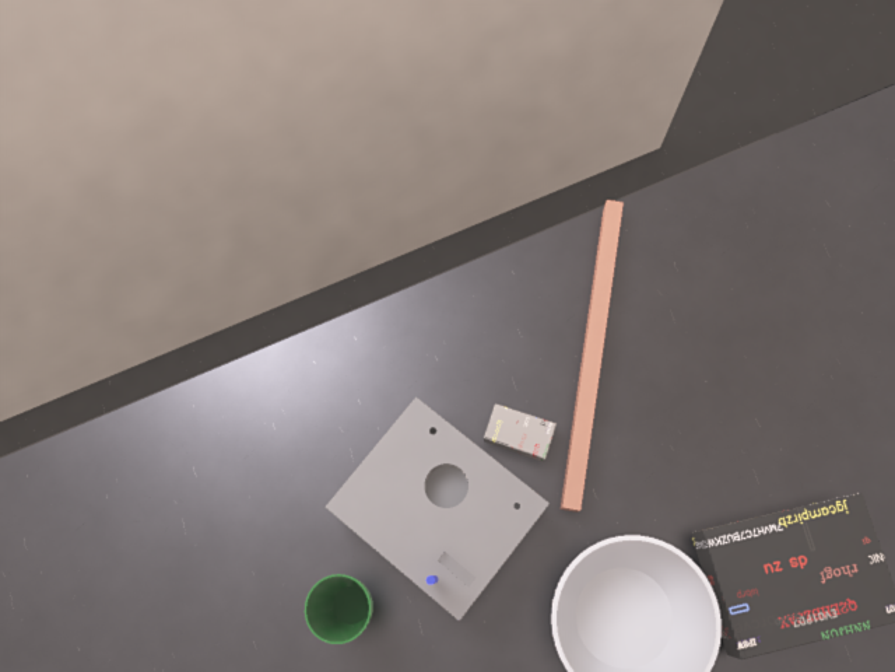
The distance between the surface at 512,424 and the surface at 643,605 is 182 millimetres.
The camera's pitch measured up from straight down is 15°.
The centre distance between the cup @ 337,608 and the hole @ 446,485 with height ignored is 123 millimetres.
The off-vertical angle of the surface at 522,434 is 90°.
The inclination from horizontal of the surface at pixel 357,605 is 0°.
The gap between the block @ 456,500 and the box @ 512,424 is 12 millimetres.
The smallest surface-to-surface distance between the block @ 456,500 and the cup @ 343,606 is 26 millimetres.
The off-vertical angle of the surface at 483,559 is 90°.
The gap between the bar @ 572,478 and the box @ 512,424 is 15 millimetres.
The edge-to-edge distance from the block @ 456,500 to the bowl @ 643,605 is 41 millimetres.
